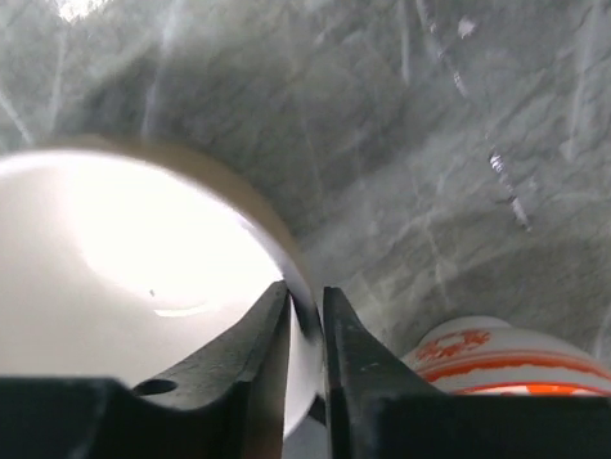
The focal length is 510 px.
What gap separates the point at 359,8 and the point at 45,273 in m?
0.129

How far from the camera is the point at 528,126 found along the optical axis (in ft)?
0.529

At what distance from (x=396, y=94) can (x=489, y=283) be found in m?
0.091

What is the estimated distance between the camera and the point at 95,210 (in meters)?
0.166

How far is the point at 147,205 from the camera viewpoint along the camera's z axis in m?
0.169

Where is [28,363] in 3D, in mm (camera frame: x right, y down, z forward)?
(-89, 43, 164)

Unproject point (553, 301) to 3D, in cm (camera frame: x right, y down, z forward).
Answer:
(10.4, 3.0, 20.6)

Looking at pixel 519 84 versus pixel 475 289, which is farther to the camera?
pixel 475 289

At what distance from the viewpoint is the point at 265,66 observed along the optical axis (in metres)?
0.155

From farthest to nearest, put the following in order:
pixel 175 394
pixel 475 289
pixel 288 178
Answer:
pixel 475 289 → pixel 288 178 → pixel 175 394

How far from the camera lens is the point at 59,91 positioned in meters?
0.164

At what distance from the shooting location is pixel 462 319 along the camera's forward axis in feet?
0.685

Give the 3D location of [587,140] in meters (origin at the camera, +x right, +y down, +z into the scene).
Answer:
(0.094, -0.030, 0.163)

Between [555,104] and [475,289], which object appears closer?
[555,104]

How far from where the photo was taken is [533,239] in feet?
0.616

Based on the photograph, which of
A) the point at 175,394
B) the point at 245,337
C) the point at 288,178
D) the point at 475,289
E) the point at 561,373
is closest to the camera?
the point at 175,394

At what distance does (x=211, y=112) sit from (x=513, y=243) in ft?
0.397

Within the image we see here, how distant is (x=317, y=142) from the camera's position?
169 millimetres

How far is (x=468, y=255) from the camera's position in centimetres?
19.4

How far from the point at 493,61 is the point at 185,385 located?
129mm

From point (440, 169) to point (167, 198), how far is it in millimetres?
93

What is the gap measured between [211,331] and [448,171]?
0.106 meters
